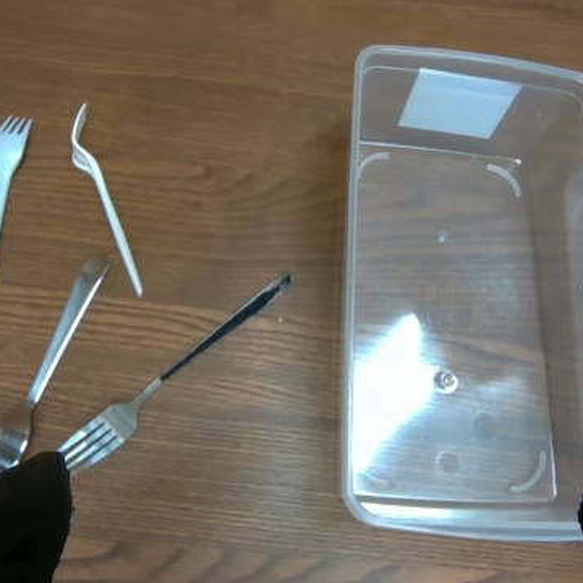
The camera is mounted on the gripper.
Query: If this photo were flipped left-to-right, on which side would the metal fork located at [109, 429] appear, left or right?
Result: right
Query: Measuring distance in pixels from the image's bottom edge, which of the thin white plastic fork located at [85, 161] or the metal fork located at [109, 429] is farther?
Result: the thin white plastic fork
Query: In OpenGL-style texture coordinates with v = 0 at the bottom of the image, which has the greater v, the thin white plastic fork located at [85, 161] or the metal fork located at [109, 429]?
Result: the thin white plastic fork
